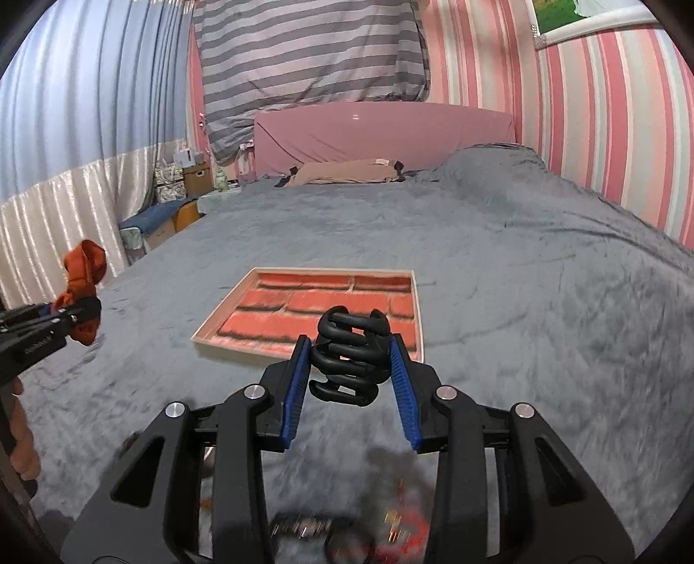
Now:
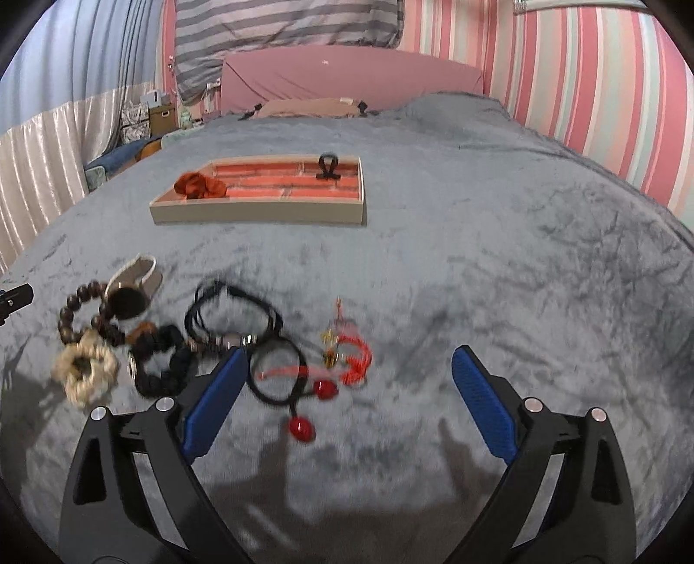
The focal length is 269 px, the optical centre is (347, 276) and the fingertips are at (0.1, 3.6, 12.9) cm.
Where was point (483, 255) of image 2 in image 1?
[537, 402]
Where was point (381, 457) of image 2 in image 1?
out of view
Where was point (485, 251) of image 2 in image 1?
[538, 397]
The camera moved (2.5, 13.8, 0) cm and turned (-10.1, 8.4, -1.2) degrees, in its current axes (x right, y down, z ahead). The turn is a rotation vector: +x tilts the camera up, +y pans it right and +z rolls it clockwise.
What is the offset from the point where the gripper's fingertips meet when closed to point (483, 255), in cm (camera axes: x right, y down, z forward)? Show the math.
In image 1: (537, 402)
Lens distortion: too large to triangulate
Depth ≈ 30.1 cm
Right of the camera ≈ 16.9 cm
Down from the camera ≈ -2.6 cm
Offset = (right, down, depth) - fingertips = (16.9, -2.6, 30.1) - (0.1, 3.6, 12.9) = (16.8, -6.2, 17.2) cm
Would the fingertips close on that exact spot? no
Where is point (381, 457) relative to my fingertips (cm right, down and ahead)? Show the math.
In image 1: out of view, so can't triangulate
Depth ≈ 13.6 cm
Right of the camera ≈ 2.1 cm
Down from the camera ≈ 11.0 cm
Offset = (right, down, depth) - fingertips = (2.1, 11.0, 13.6) - (0.1, 3.6, 12.9) = (2.0, 7.4, 0.7) cm
Would the fingertips close on that exact spot? no
